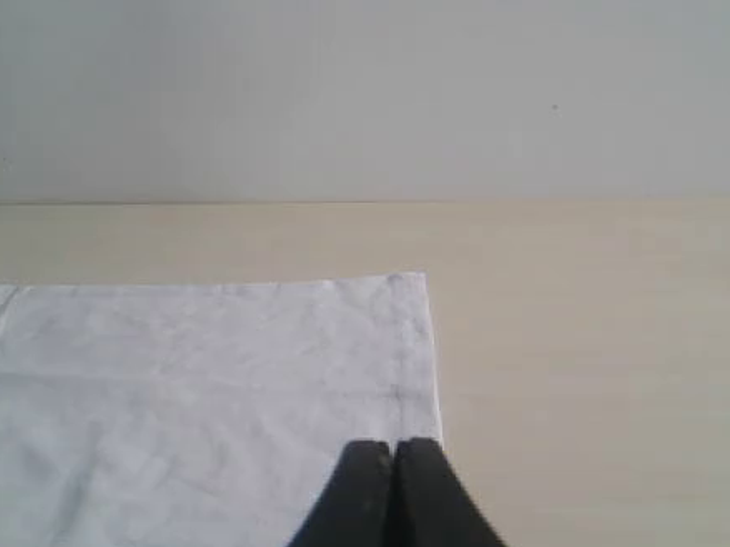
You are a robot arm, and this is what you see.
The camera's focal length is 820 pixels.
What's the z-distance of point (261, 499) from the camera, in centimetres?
About 39.6 centimetres.

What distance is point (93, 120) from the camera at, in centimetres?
About 69.8 centimetres.

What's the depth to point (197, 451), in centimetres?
About 43.0 centimetres.

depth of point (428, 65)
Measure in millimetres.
About 644 millimetres.

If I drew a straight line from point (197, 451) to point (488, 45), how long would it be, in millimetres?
About 382 millimetres.

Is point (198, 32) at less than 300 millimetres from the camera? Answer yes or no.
No.

